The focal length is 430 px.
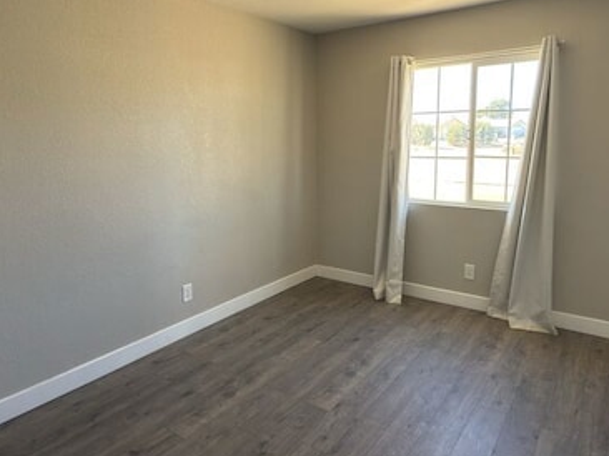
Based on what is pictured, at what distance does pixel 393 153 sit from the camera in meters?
3.59

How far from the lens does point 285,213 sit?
390cm

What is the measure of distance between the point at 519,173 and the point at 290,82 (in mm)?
2026

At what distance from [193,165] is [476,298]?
8.02 ft

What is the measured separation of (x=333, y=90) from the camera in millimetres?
3933

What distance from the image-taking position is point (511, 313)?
3.20 meters

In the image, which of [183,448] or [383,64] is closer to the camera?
[183,448]

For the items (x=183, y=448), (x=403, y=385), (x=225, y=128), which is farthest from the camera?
(x=225, y=128)

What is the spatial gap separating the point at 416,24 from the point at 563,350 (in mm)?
2649

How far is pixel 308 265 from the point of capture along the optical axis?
431cm

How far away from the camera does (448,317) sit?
3395mm

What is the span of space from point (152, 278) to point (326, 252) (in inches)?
75.5

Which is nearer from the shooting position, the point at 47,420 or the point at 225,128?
the point at 47,420

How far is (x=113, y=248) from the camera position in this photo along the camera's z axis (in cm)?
260

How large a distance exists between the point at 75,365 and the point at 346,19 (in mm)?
3118

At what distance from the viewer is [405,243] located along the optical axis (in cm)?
376

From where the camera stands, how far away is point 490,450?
199cm

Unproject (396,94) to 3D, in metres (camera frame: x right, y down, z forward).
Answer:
(0.77, -1.13, 3.49)

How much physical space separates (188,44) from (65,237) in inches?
57.2

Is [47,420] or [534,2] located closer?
[47,420]

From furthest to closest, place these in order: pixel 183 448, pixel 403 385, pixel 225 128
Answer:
1. pixel 225 128
2. pixel 403 385
3. pixel 183 448

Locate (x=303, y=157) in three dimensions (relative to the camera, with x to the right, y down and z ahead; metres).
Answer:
(0.00, -0.68, 4.01)

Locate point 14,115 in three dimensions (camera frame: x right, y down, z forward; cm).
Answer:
(-141, -55, 207)
